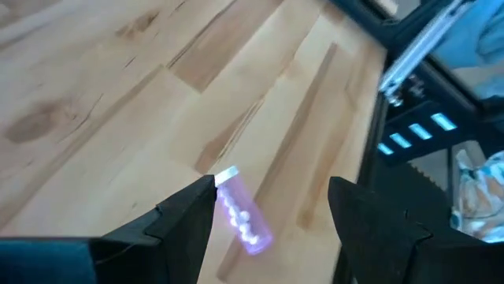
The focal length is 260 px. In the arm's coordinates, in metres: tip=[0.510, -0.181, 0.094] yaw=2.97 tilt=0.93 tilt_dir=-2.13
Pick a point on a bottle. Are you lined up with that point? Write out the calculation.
Bottle: pixel (240, 212)
Where the gripper would land if lowered straight down: (208, 225)
Offset right in the image ≈ 0.021 m
Offset up in the image ≈ 0.010 m
Image right, in the arm's axes = (cos(yaw), sin(yaw)) = (cos(2.97), sin(2.97)) = (-0.985, 0.171)
Image up, in the arm's axes = (-sin(yaw), cos(yaw)) = (-0.171, -0.985)
Move = offset right · image right + offset up · image up = 0.021 · (-0.985, 0.171) + 0.010 · (-0.171, -0.985) = (-0.022, -0.006) m
Target = tip + move = (0.510, -0.181) + (-0.022, -0.006) = (0.488, -0.187) m
Distance to move = √((-0.022)² + (-0.006)²) = 0.023 m
Lined up (within 0.02 m)? 0.023 ≥ 0.02, so no
